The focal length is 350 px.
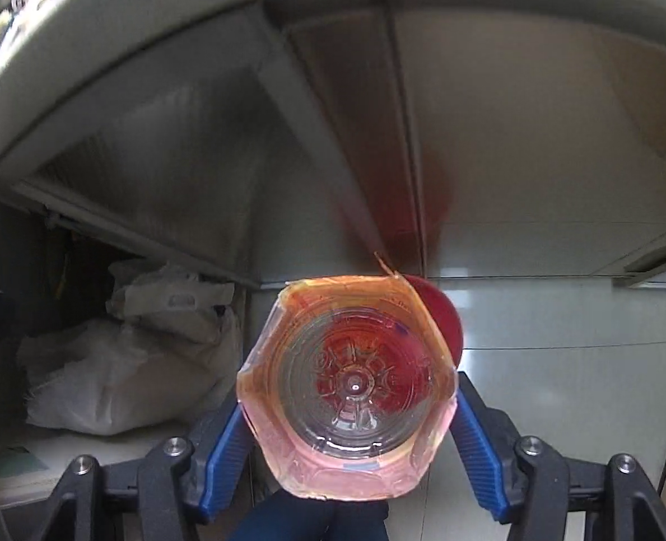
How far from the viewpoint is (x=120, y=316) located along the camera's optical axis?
0.542 m

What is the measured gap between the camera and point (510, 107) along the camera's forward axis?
179 mm

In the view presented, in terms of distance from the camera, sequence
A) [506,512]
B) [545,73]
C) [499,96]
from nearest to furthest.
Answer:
[506,512] < [545,73] < [499,96]

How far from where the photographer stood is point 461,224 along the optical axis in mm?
408

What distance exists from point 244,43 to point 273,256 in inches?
18.30

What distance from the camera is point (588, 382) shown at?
0.589 m

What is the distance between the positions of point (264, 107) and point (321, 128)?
0.045 meters

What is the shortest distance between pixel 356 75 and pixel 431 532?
874 mm

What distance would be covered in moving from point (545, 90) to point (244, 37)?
0.168 metres

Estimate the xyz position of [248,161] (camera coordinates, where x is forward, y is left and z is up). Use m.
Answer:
(0.265, 0.070, 0.090)

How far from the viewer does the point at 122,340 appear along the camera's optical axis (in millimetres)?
502

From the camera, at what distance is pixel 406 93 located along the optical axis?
18.3 cm

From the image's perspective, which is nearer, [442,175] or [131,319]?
[442,175]

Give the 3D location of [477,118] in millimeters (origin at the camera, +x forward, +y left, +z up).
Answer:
(197, -93, 102)

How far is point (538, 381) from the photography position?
2.068 feet

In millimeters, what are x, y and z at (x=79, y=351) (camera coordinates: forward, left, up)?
(447, 429, -127)

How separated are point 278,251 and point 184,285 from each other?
0.231 metres

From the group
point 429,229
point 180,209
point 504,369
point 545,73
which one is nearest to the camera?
point 545,73

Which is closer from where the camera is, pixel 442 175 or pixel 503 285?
pixel 442 175

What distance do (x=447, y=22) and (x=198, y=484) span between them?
0.641ft

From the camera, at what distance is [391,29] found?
0.434ft

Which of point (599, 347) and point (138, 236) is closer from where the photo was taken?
point (138, 236)

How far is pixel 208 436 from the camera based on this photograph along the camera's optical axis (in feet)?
0.268
